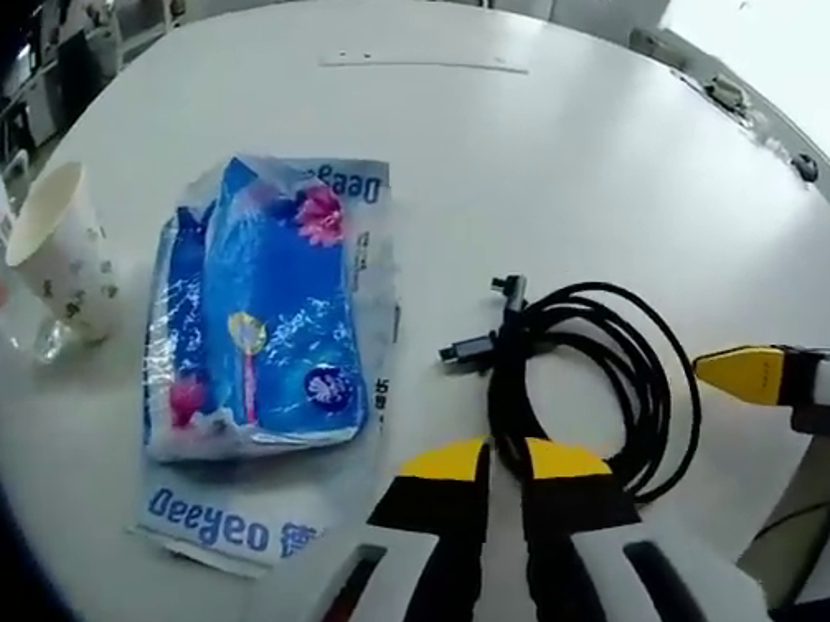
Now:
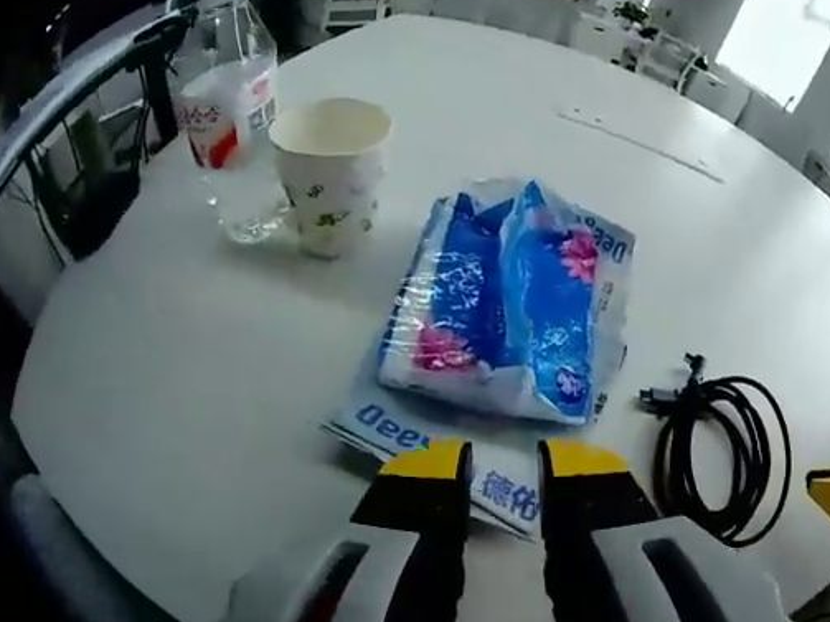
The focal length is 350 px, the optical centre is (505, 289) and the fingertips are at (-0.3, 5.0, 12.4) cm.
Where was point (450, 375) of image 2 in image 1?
[190, 434]
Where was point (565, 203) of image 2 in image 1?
[282, 163]
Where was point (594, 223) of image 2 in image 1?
[331, 170]
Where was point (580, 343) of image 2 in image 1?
[333, 328]
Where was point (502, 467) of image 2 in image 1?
[296, 514]
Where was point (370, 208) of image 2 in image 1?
[101, 274]
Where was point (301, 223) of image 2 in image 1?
[64, 320]
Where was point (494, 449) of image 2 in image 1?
[281, 496]
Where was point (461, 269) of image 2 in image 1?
[189, 297]
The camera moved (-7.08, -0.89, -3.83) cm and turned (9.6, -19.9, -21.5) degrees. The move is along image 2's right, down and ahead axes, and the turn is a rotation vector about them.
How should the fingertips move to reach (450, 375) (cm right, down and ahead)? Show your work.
In image 1: (190, 434)
Lens distortion: too large to triangulate
Depth by eye ≈ 14.5 cm
Right of the camera = (x − centre x) × depth ÷ focal length = (450 − 505) × 14.5 ÷ 350 = -2.3 cm
Down from the camera = (y − centre y) × depth ÷ focal length = (375 − 289) × 14.5 ÷ 350 = 3.6 cm
From the fingertips = (right, down, depth) − fingertips = (-2.3, 3.6, 14.5) − (-0.3, 5.0, 12.4) = (-2.0, -1.4, 2.1) cm
Between the fingers? no
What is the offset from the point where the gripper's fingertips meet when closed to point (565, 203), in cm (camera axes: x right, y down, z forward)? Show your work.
In image 1: (282, 163)
Lens distortion: too large to triangulate
Depth by eye ≈ 22.7 cm
Right of the camera ≈ 4.0 cm
Down from the camera ≈ -5.7 cm
From the fingertips = (right, down, depth) − fingertips = (4.0, -5.7, 22.7) − (-0.3, 5.0, 12.4) = (4.3, -10.7, 10.3) cm
Between the fingers? no
